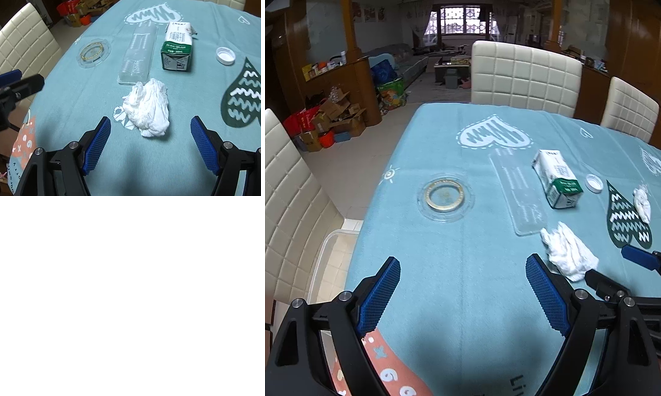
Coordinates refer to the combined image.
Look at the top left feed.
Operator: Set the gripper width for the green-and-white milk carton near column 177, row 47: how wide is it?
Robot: The green-and-white milk carton near column 177, row 47: about 4.7 centimetres.
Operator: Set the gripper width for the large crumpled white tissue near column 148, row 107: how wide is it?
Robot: The large crumpled white tissue near column 148, row 107: about 5.6 centimetres.
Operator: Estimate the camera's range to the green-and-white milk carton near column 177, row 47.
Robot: Around 20.0 centimetres.
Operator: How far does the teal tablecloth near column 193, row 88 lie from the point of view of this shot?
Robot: Somewhere near 20.0 centimetres.
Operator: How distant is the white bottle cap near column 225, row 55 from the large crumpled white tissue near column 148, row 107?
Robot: 18.0 centimetres or so.
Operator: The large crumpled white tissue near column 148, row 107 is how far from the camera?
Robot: Approximately 16.2 centimetres.
